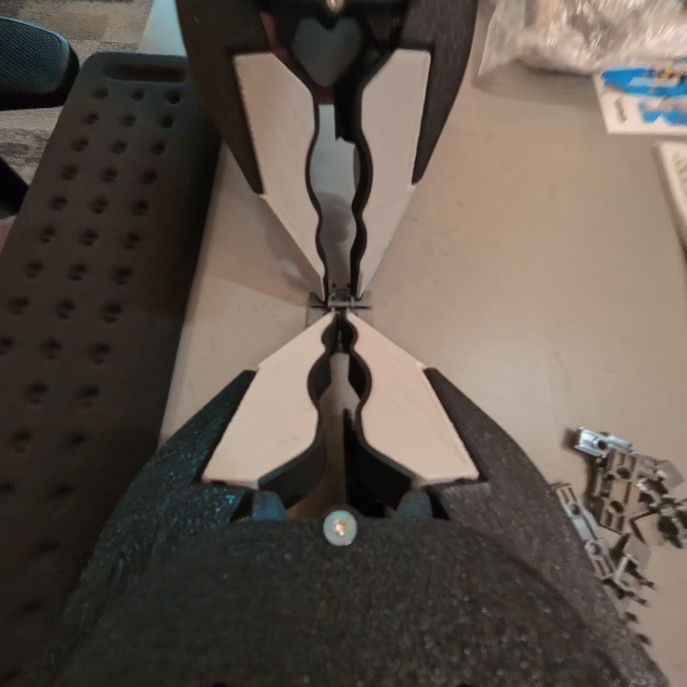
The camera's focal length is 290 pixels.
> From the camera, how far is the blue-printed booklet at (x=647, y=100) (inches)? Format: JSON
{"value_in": 8.6}
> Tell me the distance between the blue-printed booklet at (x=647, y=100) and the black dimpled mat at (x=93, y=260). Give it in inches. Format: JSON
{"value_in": 15.6}
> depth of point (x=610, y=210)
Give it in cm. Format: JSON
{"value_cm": 19.3}
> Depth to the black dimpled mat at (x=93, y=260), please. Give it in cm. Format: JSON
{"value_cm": 15.8}
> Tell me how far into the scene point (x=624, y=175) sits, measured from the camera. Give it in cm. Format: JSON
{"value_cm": 20.1}
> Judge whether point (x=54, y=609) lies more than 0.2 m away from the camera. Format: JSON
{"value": false}
